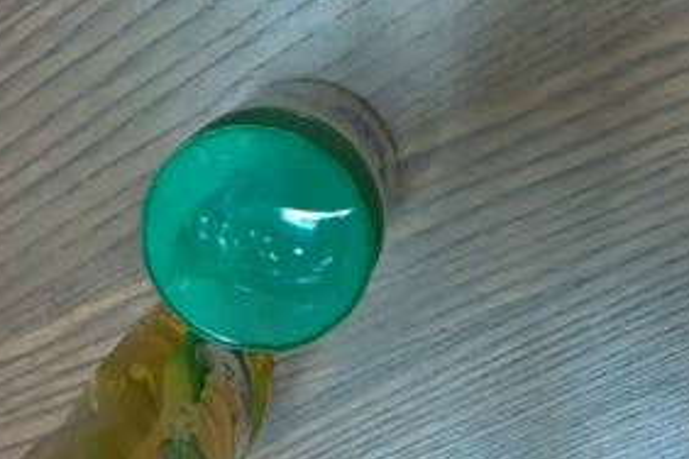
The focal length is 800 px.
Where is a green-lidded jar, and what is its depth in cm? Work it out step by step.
Pixel: (267, 201)
Endpoints: (157, 173), (380, 247)
Size in the image = sqrt((380 - 157)^2 + (247 - 173)^2) = 235 px
Physical size: about 6.3 cm
Distance = focal length * physical size / size in the image = 800 * 6.3 / 235 = 21.4 cm
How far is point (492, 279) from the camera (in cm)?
29.5
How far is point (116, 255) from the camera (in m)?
0.311
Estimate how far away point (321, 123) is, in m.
0.226
